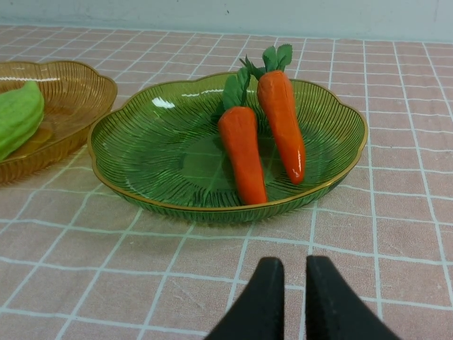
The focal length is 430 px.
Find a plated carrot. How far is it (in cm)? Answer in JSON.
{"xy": [238, 124], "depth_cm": 40.1}
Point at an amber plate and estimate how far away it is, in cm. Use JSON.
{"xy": [78, 90], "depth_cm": 50.6}
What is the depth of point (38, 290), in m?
0.29
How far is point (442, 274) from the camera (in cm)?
30.2
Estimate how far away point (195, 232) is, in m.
0.33
